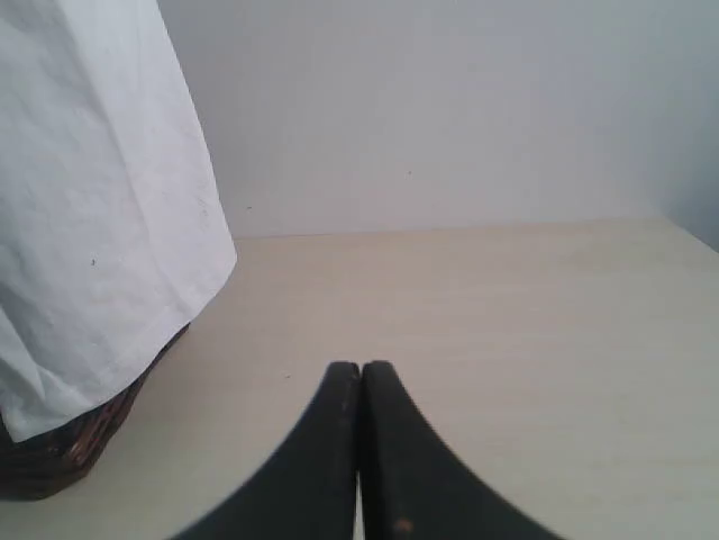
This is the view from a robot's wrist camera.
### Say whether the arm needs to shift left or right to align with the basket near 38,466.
Left

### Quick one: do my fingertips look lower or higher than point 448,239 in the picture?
Lower

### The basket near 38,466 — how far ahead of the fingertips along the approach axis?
18.5 centimeters

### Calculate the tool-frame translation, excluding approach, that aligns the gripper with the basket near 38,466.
Left 20.1 centimeters, down 17.9 centimeters

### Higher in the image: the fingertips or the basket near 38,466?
The fingertips

